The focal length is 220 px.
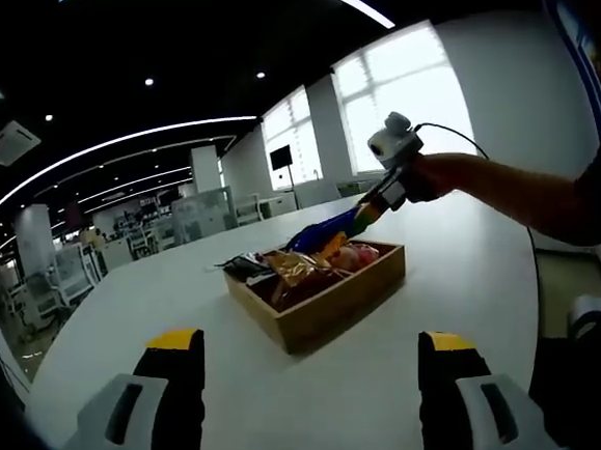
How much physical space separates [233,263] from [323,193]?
157.9 cm

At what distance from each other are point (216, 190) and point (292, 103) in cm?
305.9

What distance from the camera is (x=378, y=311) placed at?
0.22 meters

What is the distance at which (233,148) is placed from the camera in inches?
227.17

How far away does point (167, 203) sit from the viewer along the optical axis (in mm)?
5131

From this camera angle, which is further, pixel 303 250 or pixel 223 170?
pixel 223 170

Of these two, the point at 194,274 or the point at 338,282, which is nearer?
the point at 338,282

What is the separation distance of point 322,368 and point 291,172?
381.9 cm

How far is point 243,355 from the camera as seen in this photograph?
193mm

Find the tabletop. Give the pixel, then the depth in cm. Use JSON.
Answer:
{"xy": [461, 283], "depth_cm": 22.1}

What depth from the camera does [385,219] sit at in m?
0.66

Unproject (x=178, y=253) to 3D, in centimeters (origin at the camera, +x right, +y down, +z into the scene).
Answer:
(-49.7, 11.1, 77.6)

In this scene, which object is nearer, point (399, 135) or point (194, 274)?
point (399, 135)

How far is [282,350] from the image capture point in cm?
19.3

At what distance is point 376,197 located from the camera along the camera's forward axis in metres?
0.30

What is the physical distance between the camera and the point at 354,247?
0.899 ft

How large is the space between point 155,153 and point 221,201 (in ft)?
16.01

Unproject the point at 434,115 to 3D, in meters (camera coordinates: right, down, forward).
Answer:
(1.458, -1.229, 1.844)
